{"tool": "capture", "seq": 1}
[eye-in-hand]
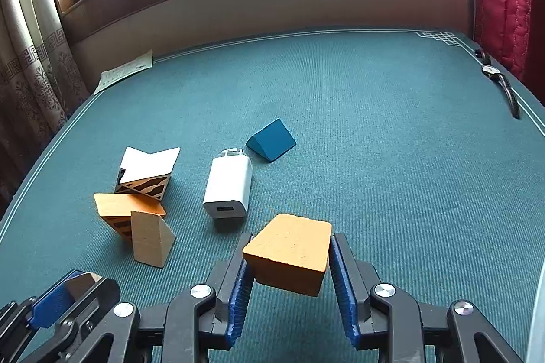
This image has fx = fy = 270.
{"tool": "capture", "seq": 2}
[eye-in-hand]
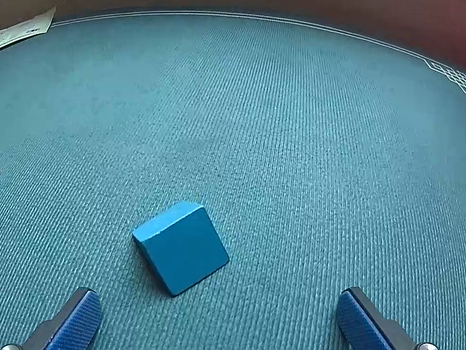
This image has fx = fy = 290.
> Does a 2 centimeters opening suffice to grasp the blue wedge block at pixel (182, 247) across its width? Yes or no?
no
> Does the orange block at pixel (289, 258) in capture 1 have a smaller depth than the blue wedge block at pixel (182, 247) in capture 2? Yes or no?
yes
